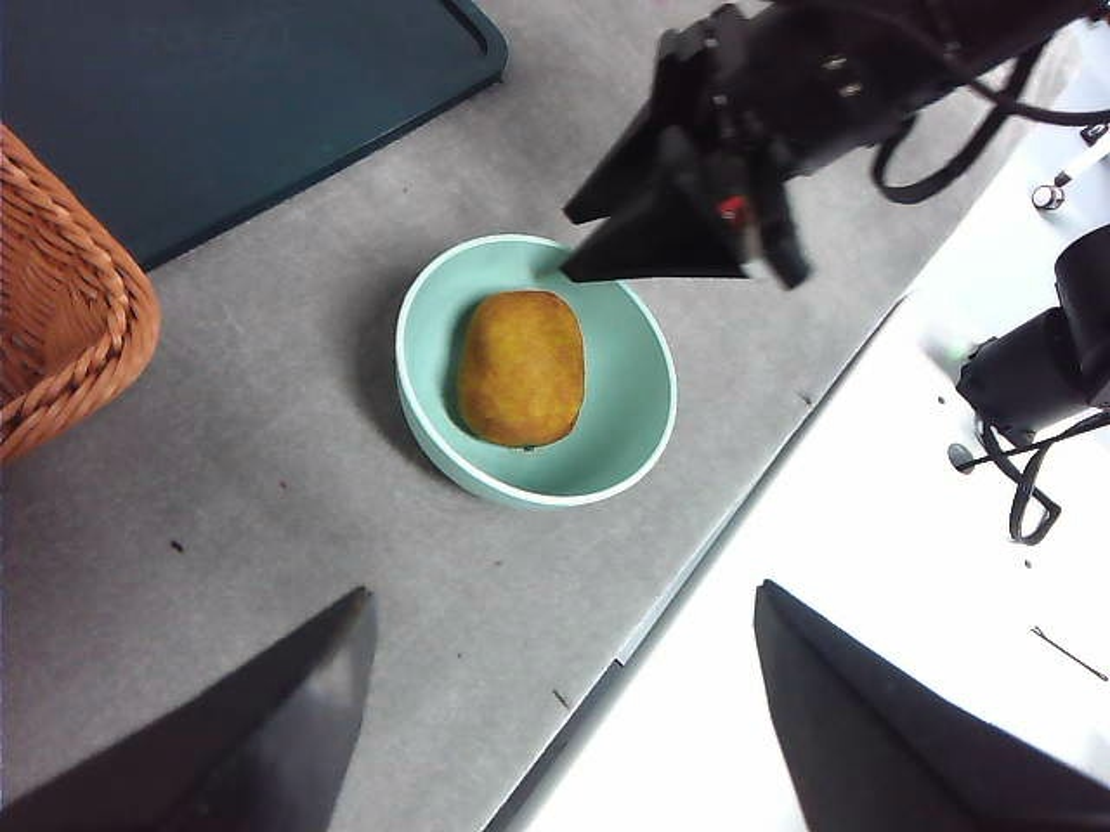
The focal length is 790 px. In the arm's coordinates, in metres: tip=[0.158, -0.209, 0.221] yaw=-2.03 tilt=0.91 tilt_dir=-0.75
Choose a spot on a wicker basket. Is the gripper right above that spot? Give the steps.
Wicker basket: pixel (78, 304)
Spot straight below the gripper: (384, 747)
Error right in the image ≈ -0.120 m
Error up in the image ≈ 0.126 m
Image right, in the arm's axes = (cos(yaw), sin(yaw)) = (cos(-2.03), sin(-2.03)) = (-0.443, -0.896)
Image up, in the arm's axes = (-sin(yaw), cos(yaw)) = (0.896, -0.443)
Move = error right × image right + error up × image up = -0.120 × (-0.443, -0.896) + 0.126 × (0.896, -0.443) = (0.166, 0.052) m
New position = tip + move = (0.158, -0.209) + (0.166, 0.052) = (0.324, -0.157) m
Length of the move = √(0.166² + 0.052²) = 0.174 m
Lined up (within 0.02 m)? 0.174 ≥ 0.02, so no
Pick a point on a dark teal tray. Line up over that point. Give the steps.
Dark teal tray: pixel (182, 113)
Spot straight below the gripper: (384, 747)
Error right in the image ≈ -0.118 m
Error up in the image ≈ 0.257 m
Image right, in the arm's axes = (cos(yaw), sin(yaw)) = (cos(-2.03), sin(-2.03)) = (-0.443, -0.896)
Image up, in the arm's axes = (-sin(yaw), cos(yaw)) = (0.896, -0.443)
Move = error right × image right + error up × image up = -0.118 × (-0.443, -0.896) + 0.257 × (0.896, -0.443) = (0.283, -0.008) m
New position = tip + move = (0.158, -0.209) + (0.283, -0.008) = (0.441, -0.217) m
Length of the move = √(0.283² + (-0.008)²) = 0.283 m
Lined up before the move (within 0.02 m)? 0.283 ≥ 0.02, so no
